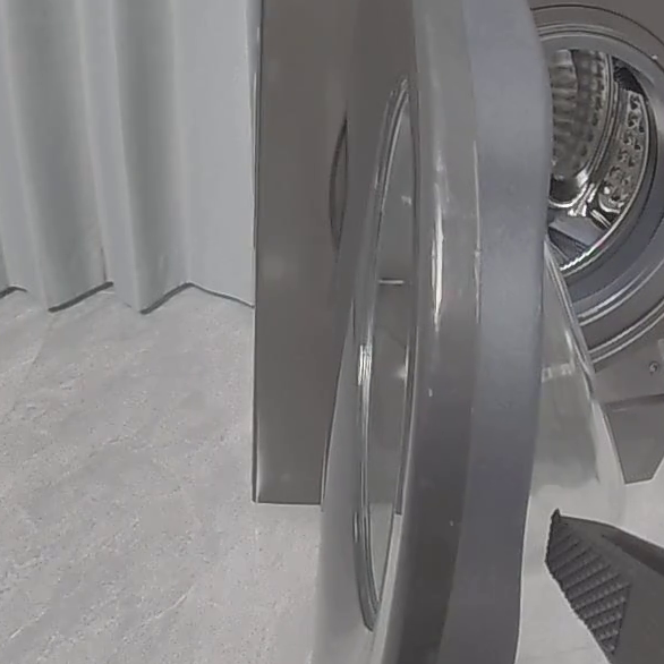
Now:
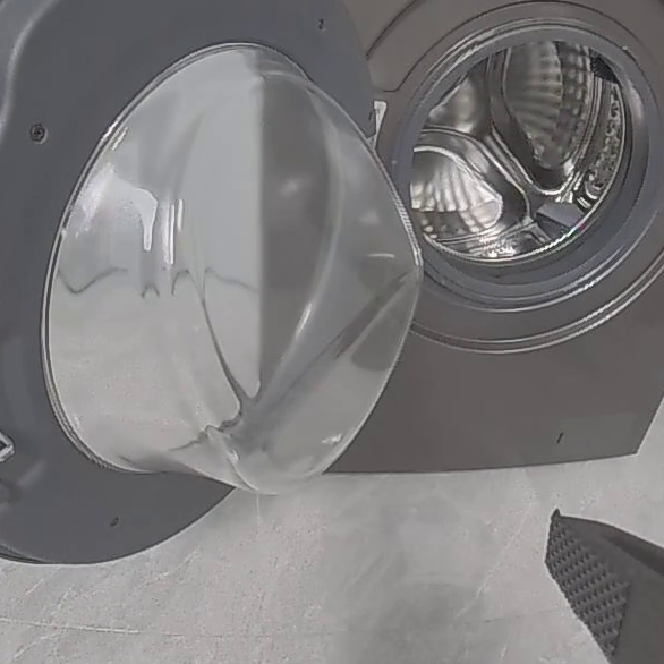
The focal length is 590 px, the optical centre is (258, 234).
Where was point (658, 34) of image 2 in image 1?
out of view
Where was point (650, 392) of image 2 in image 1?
out of view
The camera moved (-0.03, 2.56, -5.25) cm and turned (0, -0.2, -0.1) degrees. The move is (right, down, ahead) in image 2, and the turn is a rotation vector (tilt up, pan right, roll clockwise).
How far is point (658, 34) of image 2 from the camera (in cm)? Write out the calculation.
In image 1: out of view, so can't triangulate
Estimated depth ≈ 52.4 cm
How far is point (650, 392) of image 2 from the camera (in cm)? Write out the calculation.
In image 1: out of view, so can't triangulate
Estimated depth ≈ 72.7 cm
